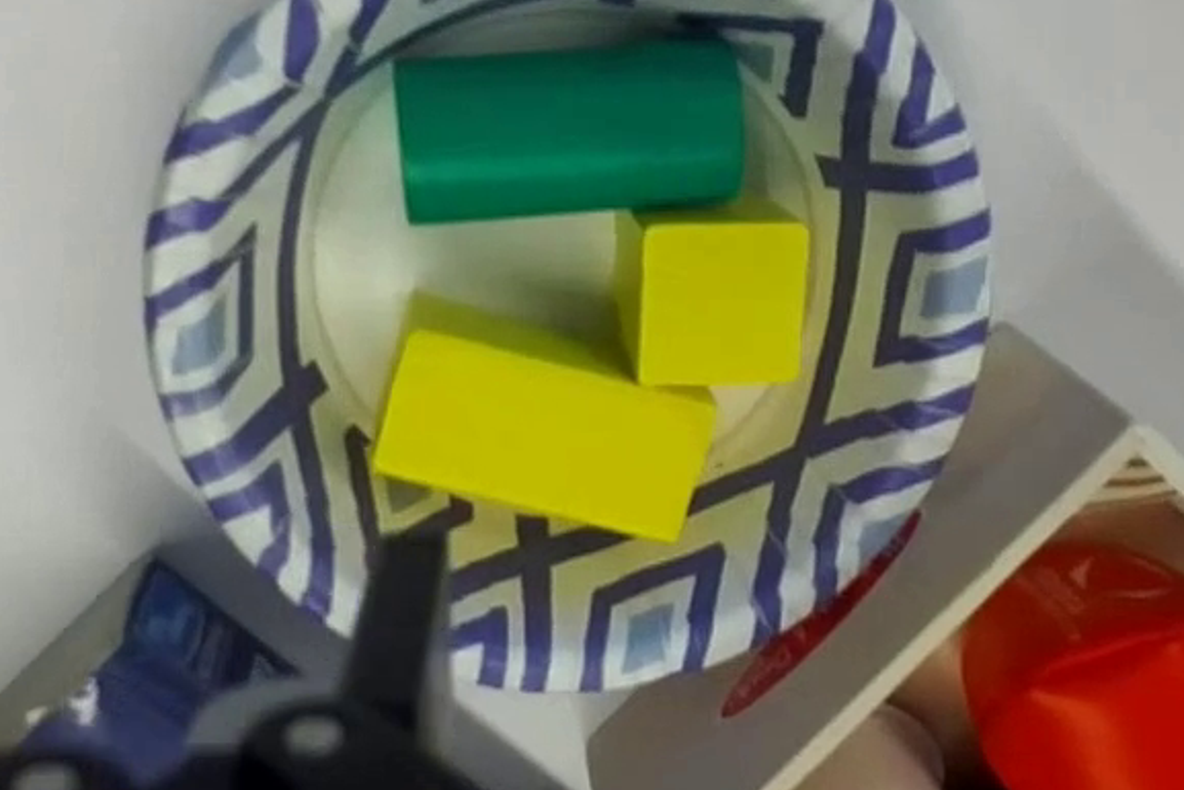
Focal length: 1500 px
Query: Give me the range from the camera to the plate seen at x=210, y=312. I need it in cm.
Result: It's 24.8 cm away.
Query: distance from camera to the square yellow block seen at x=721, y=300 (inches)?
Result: About 10.9 in from the camera.
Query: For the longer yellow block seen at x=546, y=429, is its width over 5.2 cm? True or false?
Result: False.
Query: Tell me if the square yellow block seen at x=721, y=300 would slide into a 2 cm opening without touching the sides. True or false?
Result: False.
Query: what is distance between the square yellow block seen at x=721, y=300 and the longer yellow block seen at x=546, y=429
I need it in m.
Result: Best guess: 0.041 m.
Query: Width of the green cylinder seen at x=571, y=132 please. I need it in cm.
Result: That'd be about 2.9 cm.
